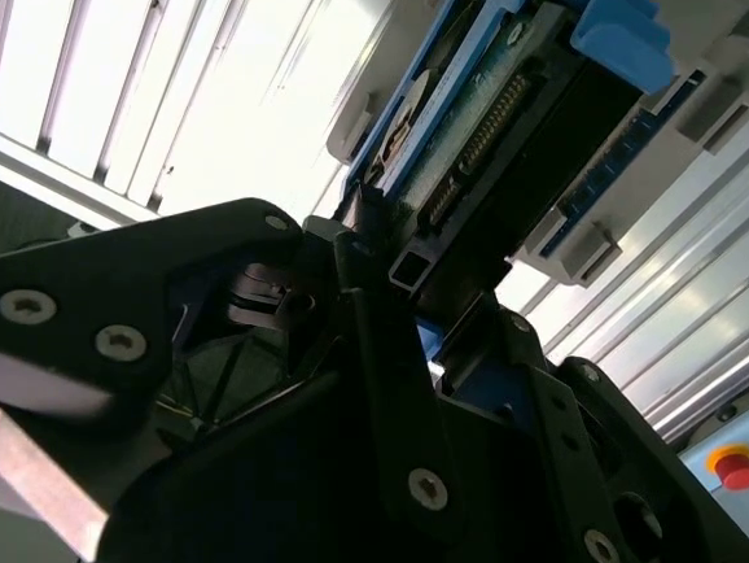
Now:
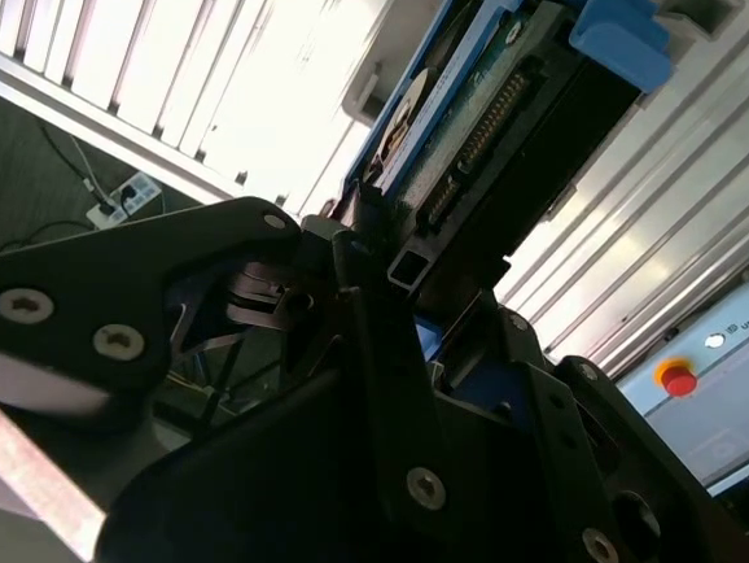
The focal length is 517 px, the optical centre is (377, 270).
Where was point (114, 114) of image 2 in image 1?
[45, 155]
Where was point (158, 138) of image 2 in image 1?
[101, 183]
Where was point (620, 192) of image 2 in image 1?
[672, 248]
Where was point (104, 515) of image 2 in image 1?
on the gripper
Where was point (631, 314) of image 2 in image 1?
[678, 386]
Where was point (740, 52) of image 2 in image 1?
out of view
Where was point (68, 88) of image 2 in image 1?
out of view
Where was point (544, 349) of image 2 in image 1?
hidden
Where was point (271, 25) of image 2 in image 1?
[236, 44]
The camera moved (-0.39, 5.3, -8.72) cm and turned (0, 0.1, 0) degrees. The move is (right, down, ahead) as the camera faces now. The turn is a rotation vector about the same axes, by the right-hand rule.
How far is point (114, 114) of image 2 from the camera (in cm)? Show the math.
In image 1: (45, 155)
Lens distortion: small
With the camera's turn undone = (45, 155) rotated by (0, -0.1, 0) degrees = (44, 155)
Shift in x = 44 - 114 = -70 px
Pixels from centre = 44 - 377 = -333 px
Depth = (focal length * move right - pixels from centre * move ahead) / shift = (517 * (-0.39) - (-333) * (-8.72)) / (-70) = (-201.63 - 2903.76) / (-70) = -3105.39 / (-70) = 44.4 cm
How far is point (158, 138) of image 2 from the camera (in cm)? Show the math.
In image 1: (101, 183)
Lens distortion: small
With the camera's turn undone = (101, 183) rotated by (0, -0.1, 0) degrees = (100, 183)
Shift in x = 100 - 158 = -58 px
Pixels from centre = 100 - 377 = -277 px
Depth = (focal length * move right - pixels from centre * move ahead) / shift = (517 * (-0.39) - (-277) * (-8.72)) / (-58) = (-201.63 - 2415.44) / (-58) = -2617.07 / (-58) = 45.1 cm
